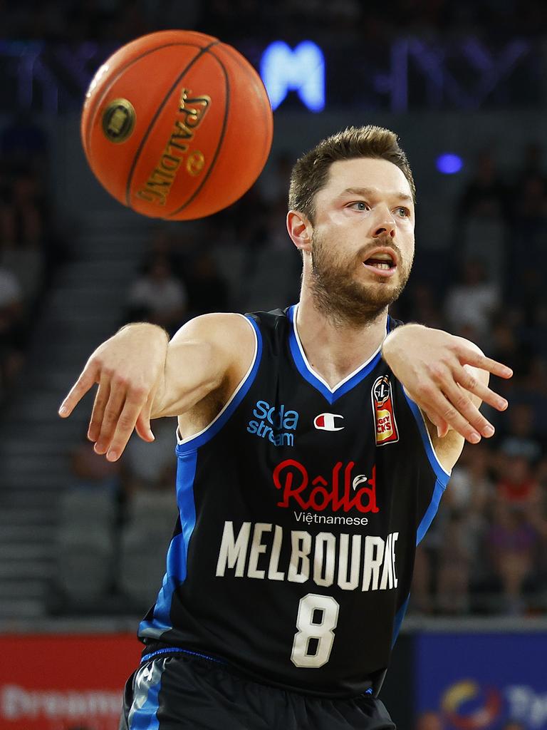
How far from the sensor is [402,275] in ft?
22.8

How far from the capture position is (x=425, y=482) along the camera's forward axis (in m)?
7.08

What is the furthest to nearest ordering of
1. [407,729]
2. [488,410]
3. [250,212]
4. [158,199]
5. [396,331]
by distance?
[250,212] → [488,410] → [407,729] → [158,199] → [396,331]

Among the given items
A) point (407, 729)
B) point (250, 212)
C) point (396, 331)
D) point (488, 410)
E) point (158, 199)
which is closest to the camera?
point (396, 331)

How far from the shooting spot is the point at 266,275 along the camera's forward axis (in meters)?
23.2

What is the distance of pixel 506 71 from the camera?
26.2 meters

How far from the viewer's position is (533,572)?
16.2 metres

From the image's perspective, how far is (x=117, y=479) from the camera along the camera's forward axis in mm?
18609

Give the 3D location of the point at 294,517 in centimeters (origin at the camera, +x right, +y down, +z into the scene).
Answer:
(6, 44, 668)

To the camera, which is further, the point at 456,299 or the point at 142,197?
the point at 456,299

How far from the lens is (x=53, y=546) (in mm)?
20187

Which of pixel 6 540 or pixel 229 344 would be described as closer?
pixel 229 344

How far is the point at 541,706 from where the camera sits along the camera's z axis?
49.0ft

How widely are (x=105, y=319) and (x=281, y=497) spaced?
18.7 meters

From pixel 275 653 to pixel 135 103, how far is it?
3098 millimetres

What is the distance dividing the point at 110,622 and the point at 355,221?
28.7ft

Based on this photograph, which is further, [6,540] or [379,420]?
[6,540]

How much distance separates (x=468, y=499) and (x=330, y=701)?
10208 mm

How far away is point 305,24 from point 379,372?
2044 cm

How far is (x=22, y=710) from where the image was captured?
14961 mm

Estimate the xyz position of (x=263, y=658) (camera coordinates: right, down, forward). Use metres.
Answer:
(-0.03, 0.84, 6.59)

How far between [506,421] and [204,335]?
1240 centimetres

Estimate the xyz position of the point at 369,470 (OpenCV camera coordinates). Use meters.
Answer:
(0.29, 0.31, 6.84)
